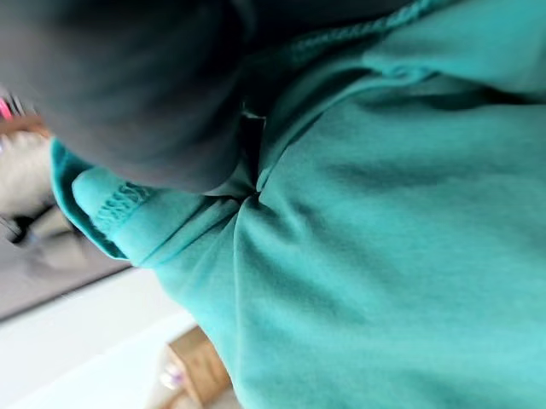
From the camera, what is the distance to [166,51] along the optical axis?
0.061 meters

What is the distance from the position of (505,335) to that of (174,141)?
0.116m

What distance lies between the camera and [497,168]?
0.083m

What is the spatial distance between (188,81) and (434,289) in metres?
0.098

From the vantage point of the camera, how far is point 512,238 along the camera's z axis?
76 millimetres

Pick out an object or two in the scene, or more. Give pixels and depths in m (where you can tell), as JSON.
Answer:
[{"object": "dark cover", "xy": [128, 85], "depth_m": 0.064}, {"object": "teal cloth", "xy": [383, 256]}]

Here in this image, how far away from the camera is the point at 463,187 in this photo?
3.34 inches

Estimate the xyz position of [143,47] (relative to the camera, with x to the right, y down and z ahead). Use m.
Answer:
(-0.027, -0.038, 0.057)

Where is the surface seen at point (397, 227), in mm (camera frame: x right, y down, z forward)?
(44, 4, 86)

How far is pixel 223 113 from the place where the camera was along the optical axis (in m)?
0.088

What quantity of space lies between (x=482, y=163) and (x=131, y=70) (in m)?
0.107

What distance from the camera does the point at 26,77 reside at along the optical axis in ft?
0.197

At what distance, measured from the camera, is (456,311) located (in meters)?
0.079

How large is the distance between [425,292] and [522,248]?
29 millimetres

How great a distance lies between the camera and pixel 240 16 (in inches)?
2.80
